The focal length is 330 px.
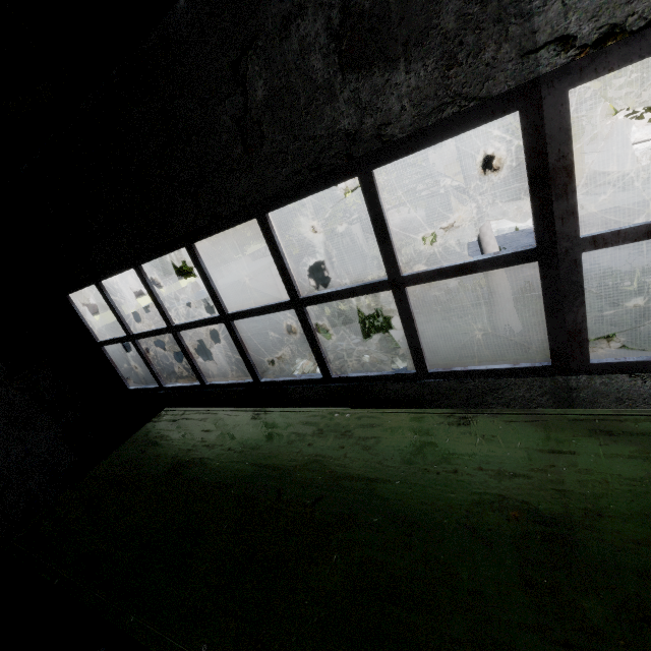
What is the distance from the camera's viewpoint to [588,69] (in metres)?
2.15

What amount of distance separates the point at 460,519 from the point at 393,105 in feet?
9.92

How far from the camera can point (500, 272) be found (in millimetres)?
8445

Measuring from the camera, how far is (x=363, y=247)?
22234 mm

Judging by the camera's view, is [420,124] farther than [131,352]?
No

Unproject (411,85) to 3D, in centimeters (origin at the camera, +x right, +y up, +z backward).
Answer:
(67, 188, -255)

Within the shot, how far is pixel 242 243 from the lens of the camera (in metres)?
18.9

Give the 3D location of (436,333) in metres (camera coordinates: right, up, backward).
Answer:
(3.44, -0.24, -10.05)

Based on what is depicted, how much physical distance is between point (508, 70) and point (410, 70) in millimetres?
689

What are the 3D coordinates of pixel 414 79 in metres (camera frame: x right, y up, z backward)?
(0.69, 1.91, -2.53)

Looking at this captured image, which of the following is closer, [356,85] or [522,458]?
[522,458]

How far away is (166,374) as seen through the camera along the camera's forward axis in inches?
513

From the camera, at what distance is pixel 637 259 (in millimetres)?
10102

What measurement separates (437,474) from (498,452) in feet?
1.41

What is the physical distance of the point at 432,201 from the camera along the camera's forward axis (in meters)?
23.6

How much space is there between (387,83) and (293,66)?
2.83 ft

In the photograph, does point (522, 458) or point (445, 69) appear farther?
point (445, 69)

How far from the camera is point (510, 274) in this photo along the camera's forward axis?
494 inches

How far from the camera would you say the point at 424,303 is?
42.3ft

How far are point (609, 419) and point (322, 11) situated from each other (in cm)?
362

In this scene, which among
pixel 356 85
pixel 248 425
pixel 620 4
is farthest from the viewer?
pixel 248 425

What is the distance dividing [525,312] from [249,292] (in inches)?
364

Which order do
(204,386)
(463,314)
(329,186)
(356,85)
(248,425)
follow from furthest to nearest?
1. (463,314)
2. (204,386)
3. (248,425)
4. (329,186)
5. (356,85)
